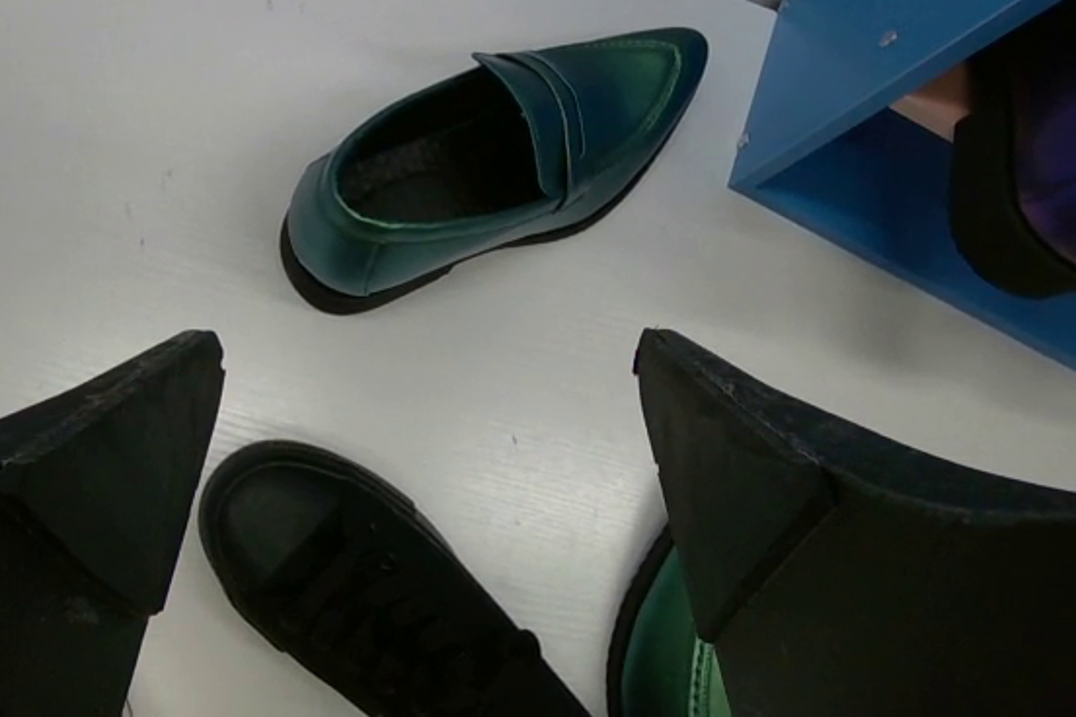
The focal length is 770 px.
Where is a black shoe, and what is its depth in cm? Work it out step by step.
Location: (324, 556)
Edges: (317, 676), (447, 546)
Span in pixels = sqrt((447 - 317)**2 + (676 - 546)**2) = 184 px
Actual span ~ 8.0 cm
Distance = focal length * actual span / span in pixels = 770 * 8.0 / 184 = 33.5 cm
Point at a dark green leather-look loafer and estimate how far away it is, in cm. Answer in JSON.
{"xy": [519, 150], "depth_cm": 40.8}
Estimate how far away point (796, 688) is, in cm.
8.4
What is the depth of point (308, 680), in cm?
36.7
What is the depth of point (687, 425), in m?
0.117
